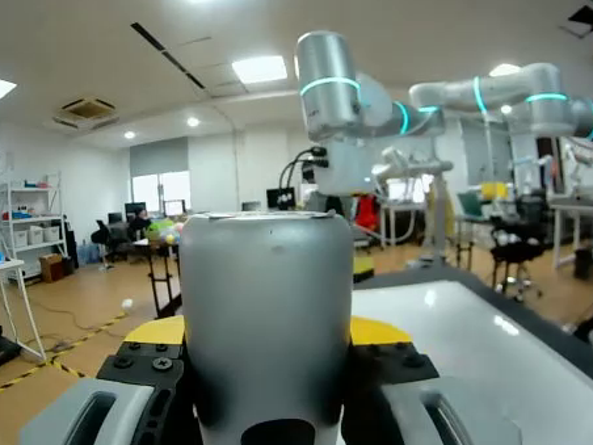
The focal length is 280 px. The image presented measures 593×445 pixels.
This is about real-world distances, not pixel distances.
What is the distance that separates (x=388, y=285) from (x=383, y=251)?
360.3 centimetres

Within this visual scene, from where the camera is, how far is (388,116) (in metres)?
0.503

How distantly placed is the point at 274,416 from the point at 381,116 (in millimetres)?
525

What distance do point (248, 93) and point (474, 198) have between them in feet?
10.802

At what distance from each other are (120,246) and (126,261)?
36.9 centimetres

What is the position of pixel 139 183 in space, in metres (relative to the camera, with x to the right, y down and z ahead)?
(-3.233, -0.772, 5.063)

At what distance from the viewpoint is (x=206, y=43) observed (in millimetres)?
2252

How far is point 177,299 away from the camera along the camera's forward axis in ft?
8.283

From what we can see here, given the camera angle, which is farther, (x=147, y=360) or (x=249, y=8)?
(x=249, y=8)

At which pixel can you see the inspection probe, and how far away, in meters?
(266,267), 0.066 meters

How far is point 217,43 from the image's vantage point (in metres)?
2.308

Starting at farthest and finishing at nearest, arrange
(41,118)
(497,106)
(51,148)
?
(51,148)
(41,118)
(497,106)

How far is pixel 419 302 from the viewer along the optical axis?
58.7 cm

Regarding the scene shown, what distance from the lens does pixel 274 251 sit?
6.6 centimetres

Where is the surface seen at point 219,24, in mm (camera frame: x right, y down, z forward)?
(-663, -1779, 1969)

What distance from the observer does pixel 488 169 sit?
424.3 centimetres

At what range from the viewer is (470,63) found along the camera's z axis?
9.184ft

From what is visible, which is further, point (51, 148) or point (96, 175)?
point (96, 175)
